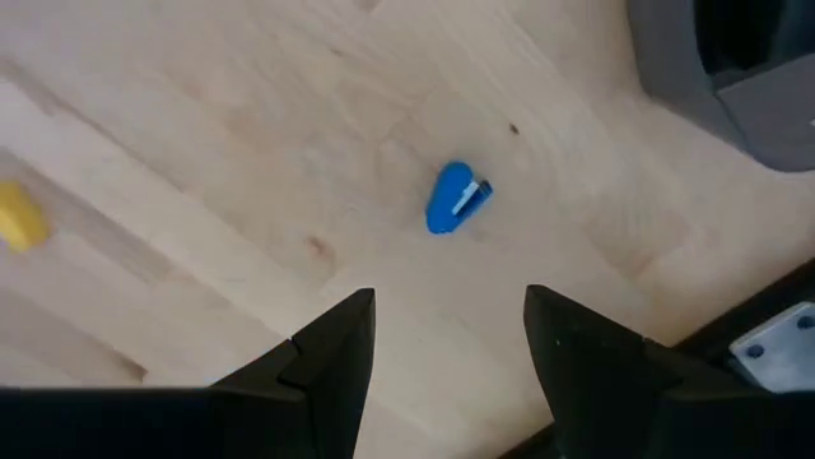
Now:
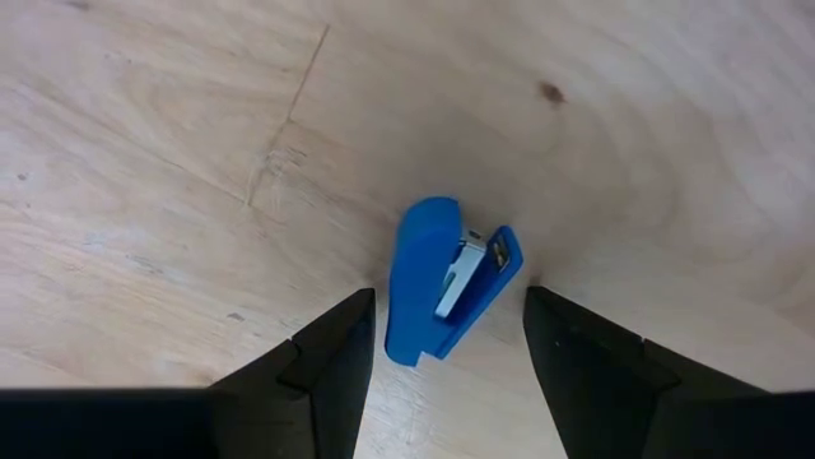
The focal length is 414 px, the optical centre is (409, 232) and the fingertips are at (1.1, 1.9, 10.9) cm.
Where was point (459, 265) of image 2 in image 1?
[467, 190]
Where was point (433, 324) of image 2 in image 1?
[450, 216]
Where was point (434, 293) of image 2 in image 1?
[453, 202]
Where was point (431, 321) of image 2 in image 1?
[449, 215]
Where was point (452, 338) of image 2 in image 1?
[457, 224]
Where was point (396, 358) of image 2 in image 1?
[431, 226]
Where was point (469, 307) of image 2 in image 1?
[468, 206]
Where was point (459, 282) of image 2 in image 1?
[465, 198]
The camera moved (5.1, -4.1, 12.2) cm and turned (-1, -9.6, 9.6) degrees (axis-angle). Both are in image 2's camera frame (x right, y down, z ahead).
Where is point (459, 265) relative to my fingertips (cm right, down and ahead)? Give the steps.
In image 1: (467, 190)
Lens distortion: small
Without the rotation = (467, 190) rotated by (1, 9.6, -9.6) degrees = (531, 166)
Shift in y = 166 - 265 = -99 px
Pixels from centre = 166 - 232 = -66 px
Depth = (focal length * move down - pixels from centre * move ahead) / shift = (414 * (-4.1) - (-66) * 12.2) / (-99) = (-1697.4 - (-805.2)) / (-99) = -892.2 / (-99) = 9.0 cm
Right of the camera = (x - centre x) * depth / focal length = (459 - 409) * 9.0 / 414 = 1.1 cm
Down from the camera = (y - centre y) * depth / focal length = (265 - 232) * 9.0 / 414 = 0.7 cm
From the fingertips = (right, down, depth) - fingertips = (1.1, 0.7, 9.0) - (1.1, 1.9, 10.9) = (0.0, -1.2, -1.9) cm
Between the fingers? maybe
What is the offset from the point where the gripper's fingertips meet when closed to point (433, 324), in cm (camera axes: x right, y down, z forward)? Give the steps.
In image 1: (450, 216)
Lens distortion: small
Without the rotation = (450, 216) rotated by (1, 9.6, -9.6) degrees = (518, 195)
Shift in y = 195 - 324 = -129 px
Pixels from centre = 195 - 232 = -37 px
Depth = (focal length * move down - pixels from centre * move ahead) / shift = (414 * (-4.1) - (-37) * 12.2) / (-129) = (-1697.4 - (-451.4)) / (-129) = -1246 / (-129) = 9.7 cm
Right of the camera = (x - centre x) * depth / focal length = (433 - 409) * 9.7 / 414 = 0.6 cm
Down from the camera = (y - centre y) * depth / focal length = (324 - 232) * 9.7 / 414 = 2.2 cm
From the fingertips = (right, down, depth) - fingertips = (0.6, 2.2, 9.7) - (1.1, 1.9, 10.9) = (-0.5, 0.3, -1.2) cm
Between the fingers? yes
